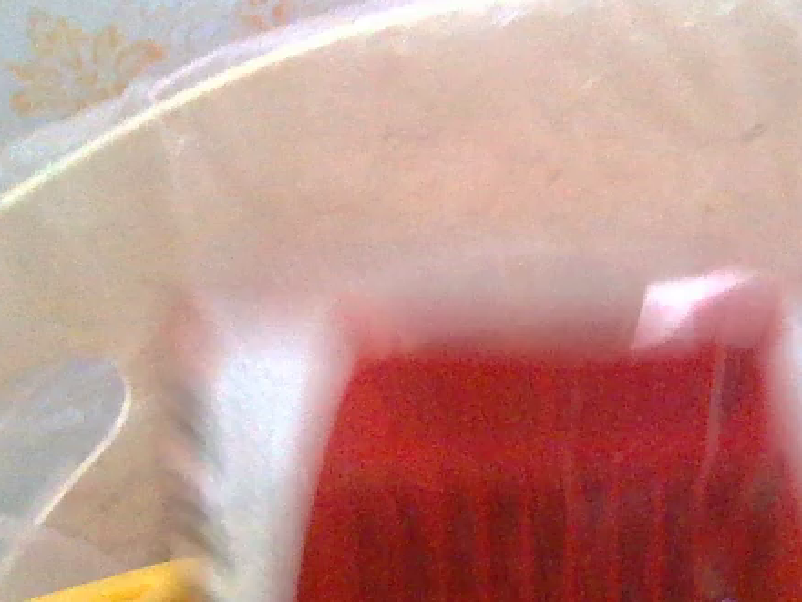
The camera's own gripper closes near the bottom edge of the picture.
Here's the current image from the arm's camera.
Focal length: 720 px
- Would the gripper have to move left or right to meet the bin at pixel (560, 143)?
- Right, that's it.
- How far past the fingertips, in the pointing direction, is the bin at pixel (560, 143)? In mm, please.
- Approximately 76 millimetres.
